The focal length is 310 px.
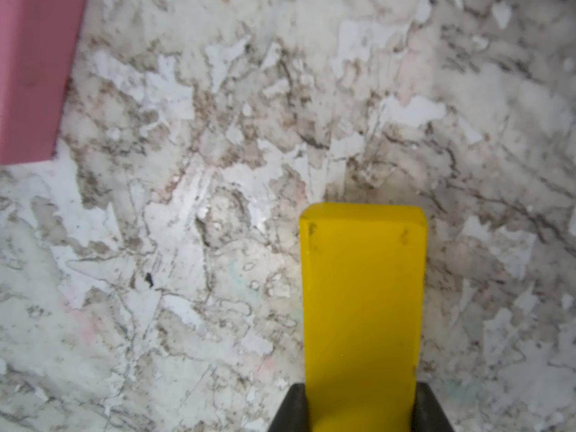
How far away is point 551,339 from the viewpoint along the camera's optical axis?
7.6cm

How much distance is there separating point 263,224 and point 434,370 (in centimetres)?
6.9

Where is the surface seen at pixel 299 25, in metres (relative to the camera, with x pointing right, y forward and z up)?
(0.004, 0.080, 0.044)

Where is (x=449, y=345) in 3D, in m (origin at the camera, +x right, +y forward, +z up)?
(0.050, 0.086, -0.037)

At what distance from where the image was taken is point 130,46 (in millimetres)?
95

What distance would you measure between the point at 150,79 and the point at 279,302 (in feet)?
0.227

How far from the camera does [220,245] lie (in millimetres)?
101

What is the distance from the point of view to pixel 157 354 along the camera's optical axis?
12.0cm

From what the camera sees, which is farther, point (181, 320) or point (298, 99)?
point (181, 320)

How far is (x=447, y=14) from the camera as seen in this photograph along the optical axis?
6.8 cm

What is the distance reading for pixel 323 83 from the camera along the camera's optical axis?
81 mm

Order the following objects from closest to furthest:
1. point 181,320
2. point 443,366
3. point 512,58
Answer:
point 512,58
point 443,366
point 181,320

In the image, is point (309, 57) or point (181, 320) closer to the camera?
point (309, 57)

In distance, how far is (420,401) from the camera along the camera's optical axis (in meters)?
0.078

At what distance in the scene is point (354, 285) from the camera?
7.3 centimetres

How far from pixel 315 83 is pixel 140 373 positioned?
0.371 ft

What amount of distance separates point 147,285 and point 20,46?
0.065m

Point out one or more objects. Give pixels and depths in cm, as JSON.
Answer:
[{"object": "yellow block", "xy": [364, 288], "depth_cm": 7.2}]
